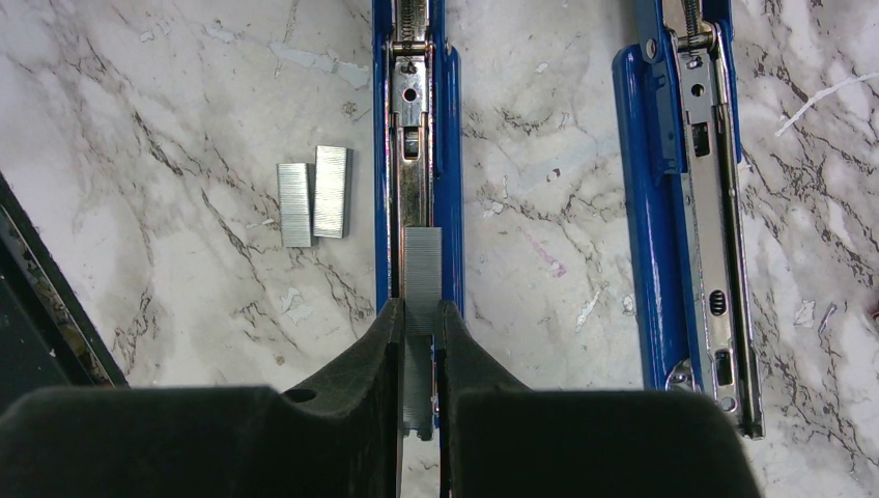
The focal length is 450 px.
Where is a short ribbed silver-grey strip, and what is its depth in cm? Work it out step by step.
Pixel: (294, 187)
Endpoints: (293, 164), (298, 247)
Apparent span = √((298 - 293)² + (247 - 164)²) = 83 px
Real span ≈ 3.3 cm
Depth = focal length · real span / apparent span = 450 · 3.3 / 83 = 17.9 cm
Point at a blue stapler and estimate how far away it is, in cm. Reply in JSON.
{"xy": [673, 70], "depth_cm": 14.1}
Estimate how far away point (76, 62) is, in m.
0.179
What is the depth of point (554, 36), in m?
0.167
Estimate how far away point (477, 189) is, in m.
0.178
